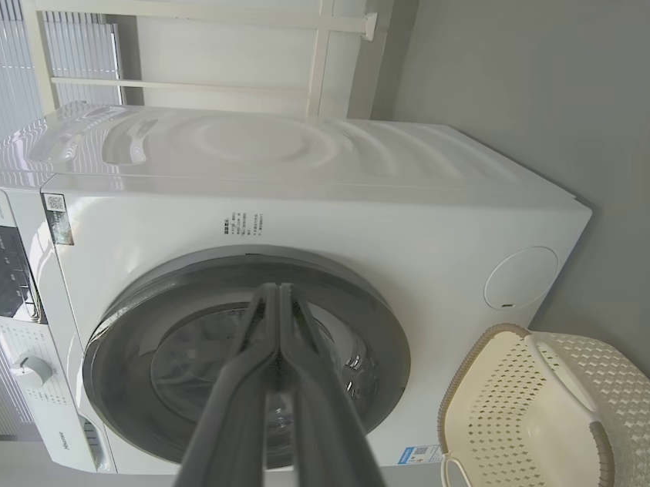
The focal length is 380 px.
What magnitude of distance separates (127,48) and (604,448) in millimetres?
1216

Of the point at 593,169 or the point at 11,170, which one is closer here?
the point at 11,170

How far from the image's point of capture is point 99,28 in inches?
35.52

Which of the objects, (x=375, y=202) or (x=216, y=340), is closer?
(x=375, y=202)

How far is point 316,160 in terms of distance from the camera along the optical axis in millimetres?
536

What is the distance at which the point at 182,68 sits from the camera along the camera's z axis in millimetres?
1012

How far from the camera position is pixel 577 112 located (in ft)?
1.790

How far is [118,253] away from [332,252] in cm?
25.7

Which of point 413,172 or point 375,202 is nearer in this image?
point 375,202

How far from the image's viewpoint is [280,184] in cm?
45.1

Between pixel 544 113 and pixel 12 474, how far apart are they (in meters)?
2.362

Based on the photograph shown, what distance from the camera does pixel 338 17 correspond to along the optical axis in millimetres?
1012

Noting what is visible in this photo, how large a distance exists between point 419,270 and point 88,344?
434mm

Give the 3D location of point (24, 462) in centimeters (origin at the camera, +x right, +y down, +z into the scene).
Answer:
(-141.6, 105.1, 158.7)

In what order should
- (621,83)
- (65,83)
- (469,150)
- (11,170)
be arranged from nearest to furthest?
(11,170), (621,83), (469,150), (65,83)

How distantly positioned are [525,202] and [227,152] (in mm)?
390

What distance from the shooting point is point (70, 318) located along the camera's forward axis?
0.459 m

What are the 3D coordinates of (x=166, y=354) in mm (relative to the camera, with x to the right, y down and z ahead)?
(-222, 158, 509)

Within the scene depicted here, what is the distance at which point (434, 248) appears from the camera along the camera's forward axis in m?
0.495

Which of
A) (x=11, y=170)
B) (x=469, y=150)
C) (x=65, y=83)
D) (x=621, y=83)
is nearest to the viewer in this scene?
(x=11, y=170)

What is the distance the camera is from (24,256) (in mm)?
404

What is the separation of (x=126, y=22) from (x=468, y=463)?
1.227m

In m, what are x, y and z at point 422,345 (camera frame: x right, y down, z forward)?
(0.140, 0.151, 0.589)
